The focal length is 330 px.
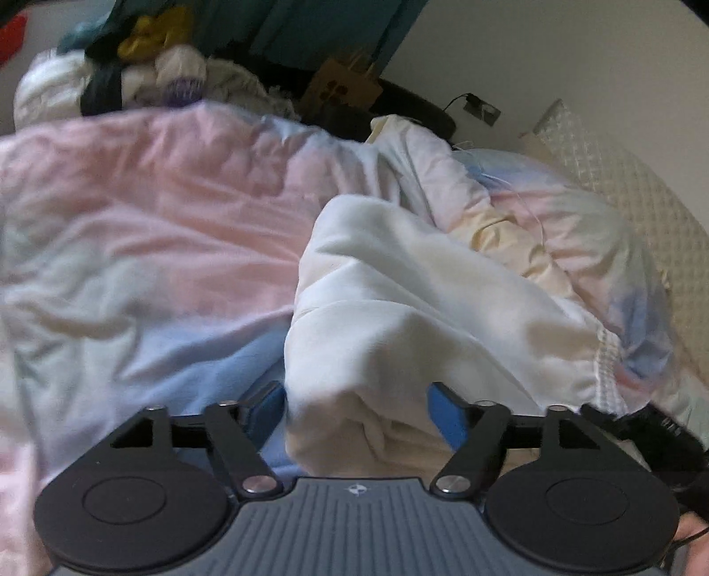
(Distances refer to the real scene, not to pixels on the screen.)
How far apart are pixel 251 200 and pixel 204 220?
0.221 feet

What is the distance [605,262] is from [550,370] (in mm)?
403

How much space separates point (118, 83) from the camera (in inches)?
21.76

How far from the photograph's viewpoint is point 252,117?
1.424 feet

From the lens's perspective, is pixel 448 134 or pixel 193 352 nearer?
pixel 193 352

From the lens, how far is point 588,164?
3.084 feet

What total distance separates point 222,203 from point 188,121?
0.163 meters

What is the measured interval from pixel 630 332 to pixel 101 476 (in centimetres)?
81.5

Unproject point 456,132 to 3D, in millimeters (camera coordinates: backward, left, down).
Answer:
(-1356, -460, -824)

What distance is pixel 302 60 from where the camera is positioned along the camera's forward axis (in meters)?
1.269

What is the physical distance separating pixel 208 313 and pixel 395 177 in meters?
0.453

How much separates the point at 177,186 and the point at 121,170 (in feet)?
0.249

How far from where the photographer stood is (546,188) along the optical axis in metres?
0.582

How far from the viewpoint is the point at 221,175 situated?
1.097ft

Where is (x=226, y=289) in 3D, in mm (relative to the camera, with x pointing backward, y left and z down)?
(-255, 108, -14)

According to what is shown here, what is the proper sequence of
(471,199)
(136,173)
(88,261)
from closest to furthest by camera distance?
(88,261) < (136,173) < (471,199)

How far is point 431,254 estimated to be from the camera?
30.0cm

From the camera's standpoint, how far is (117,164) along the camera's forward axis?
26.7 centimetres

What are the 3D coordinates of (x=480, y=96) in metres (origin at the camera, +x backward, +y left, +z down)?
(-1.218, -0.557, -0.965)

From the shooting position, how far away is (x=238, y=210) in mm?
315

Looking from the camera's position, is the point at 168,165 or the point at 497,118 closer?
the point at 168,165

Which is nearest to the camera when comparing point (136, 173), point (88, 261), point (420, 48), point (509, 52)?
point (88, 261)

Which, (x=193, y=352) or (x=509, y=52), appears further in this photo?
(x=509, y=52)
